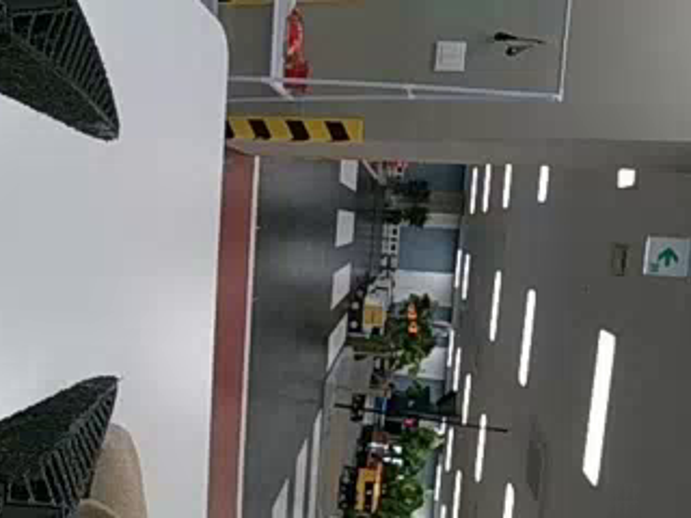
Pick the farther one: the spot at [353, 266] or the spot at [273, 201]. That's the spot at [353, 266].
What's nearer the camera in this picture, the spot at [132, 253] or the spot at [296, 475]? It's the spot at [132, 253].
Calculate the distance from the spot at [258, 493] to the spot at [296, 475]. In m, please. Estimated: 1.59 meters.
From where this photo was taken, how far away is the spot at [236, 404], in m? It's about 3.11 meters away.
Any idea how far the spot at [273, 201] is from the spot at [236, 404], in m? 1.51 meters
